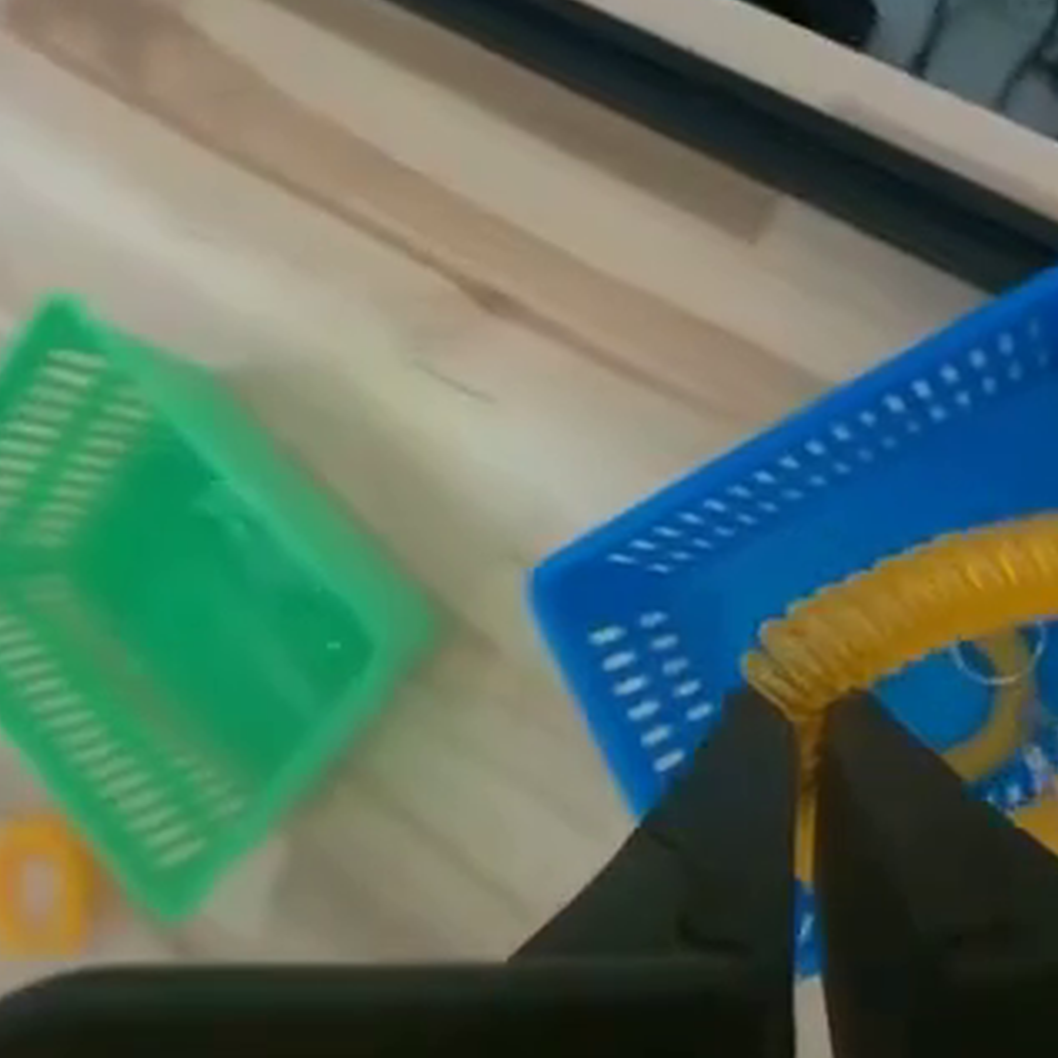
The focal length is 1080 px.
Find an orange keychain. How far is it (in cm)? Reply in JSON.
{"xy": [38, 929], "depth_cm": 38.8}
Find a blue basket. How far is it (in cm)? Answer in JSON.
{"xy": [1039, 412], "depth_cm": 27.5}
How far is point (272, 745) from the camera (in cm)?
35.3
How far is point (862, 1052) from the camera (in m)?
0.077
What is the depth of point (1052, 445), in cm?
27.4
